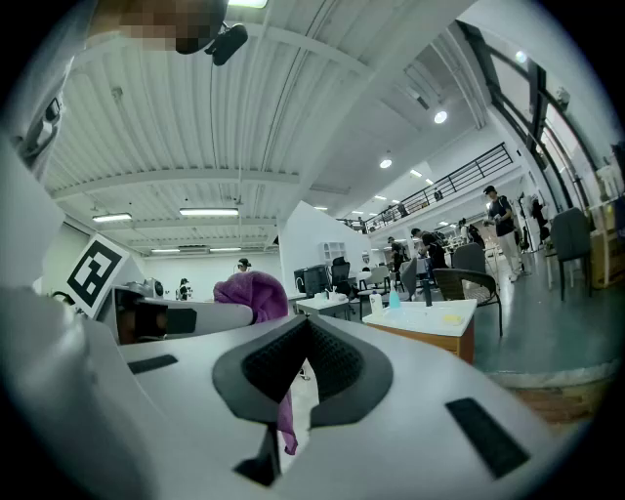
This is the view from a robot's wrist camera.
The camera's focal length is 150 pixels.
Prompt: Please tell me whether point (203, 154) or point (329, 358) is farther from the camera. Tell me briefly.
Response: Point (203, 154) is the farther one.

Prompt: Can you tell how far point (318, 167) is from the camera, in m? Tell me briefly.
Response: Around 1.97 m.

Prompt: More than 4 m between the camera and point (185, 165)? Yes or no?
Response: no

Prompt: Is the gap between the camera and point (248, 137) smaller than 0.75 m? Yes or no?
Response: no

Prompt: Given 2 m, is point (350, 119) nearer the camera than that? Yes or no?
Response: yes

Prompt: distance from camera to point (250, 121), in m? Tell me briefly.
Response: It's about 1.32 m away.

